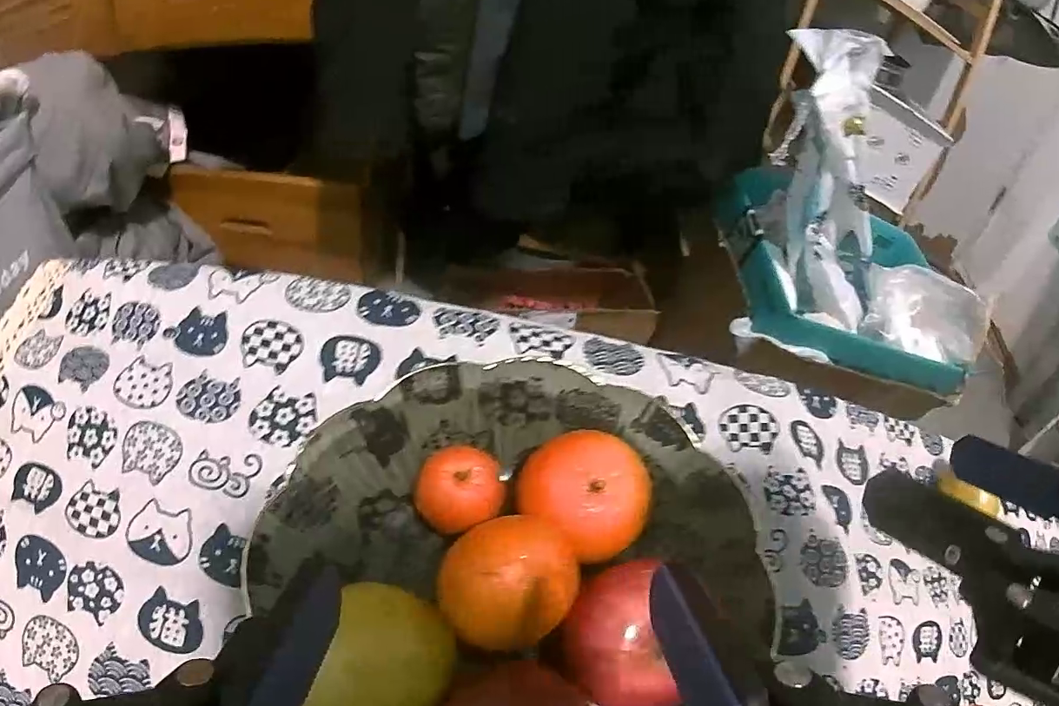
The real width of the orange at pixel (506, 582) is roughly 6.0 centimetres.
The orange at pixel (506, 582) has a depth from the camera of 20.7 centimetres.
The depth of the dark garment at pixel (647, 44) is 37.3 centimetres.
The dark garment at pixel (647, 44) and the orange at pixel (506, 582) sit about 45.6 centimetres from each other.
